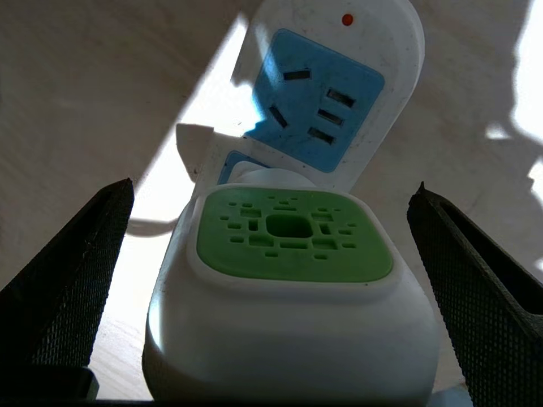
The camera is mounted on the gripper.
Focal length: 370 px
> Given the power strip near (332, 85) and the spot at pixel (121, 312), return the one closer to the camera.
the power strip near (332, 85)
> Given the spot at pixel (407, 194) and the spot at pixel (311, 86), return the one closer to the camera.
the spot at pixel (311, 86)
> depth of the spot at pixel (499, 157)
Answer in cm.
13.2 centimeters
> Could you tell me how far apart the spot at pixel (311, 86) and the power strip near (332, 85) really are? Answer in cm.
0.7 centimeters
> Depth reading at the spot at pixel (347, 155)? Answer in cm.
13.2 centimeters
